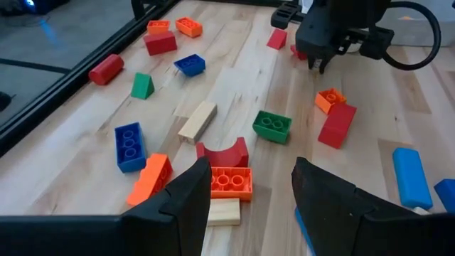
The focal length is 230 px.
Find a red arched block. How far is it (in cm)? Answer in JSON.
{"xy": [222, 153], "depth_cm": 29.7}
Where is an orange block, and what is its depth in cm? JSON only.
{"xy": [231, 183], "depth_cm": 25.7}
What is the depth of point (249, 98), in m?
0.382
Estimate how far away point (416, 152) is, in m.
0.284
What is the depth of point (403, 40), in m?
0.478
